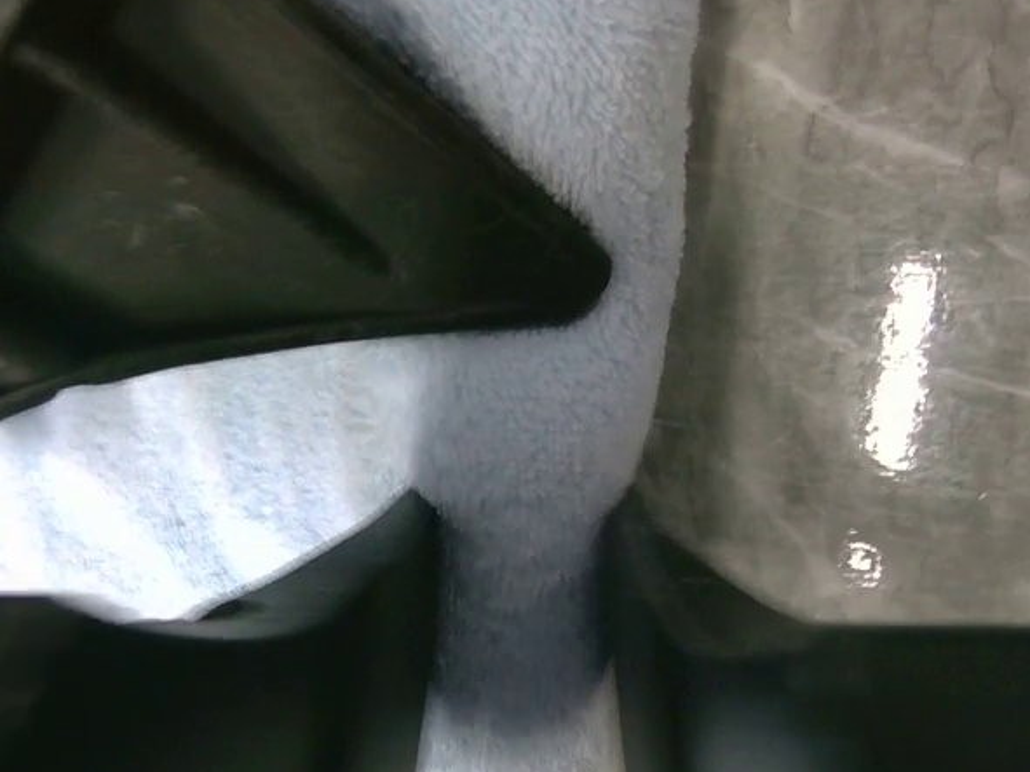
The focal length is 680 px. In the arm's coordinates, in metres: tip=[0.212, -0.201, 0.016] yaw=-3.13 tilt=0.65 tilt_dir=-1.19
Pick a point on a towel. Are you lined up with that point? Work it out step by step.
Towel: pixel (157, 494)
Spot straight below the gripper: (528, 488)
Gap right in the picture ~ -0.105 m
Gap up in the picture ~ -0.016 m
Picture right, in the arm's axes = (cos(yaw), sin(yaw)) = (cos(-3.13), sin(-3.13)) = (-1.000, -0.012)
Picture up, in the arm's axes = (-sin(yaw), cos(yaw)) = (0.012, -1.000)
Move = gap right * picture right + gap up * picture up = -0.105 * (-1.000, -0.012) + (-0.016) * (0.012, -1.000) = (0.105, 0.017) m
Goal = tip + move = (0.212, -0.201) + (0.105, 0.017) = (0.317, -0.184) m
Distance to move = sqrt(0.105**2 + 0.017**2) = 0.106 m
Lined up (within 0.02 m)? 0.106 >= 0.02, so no
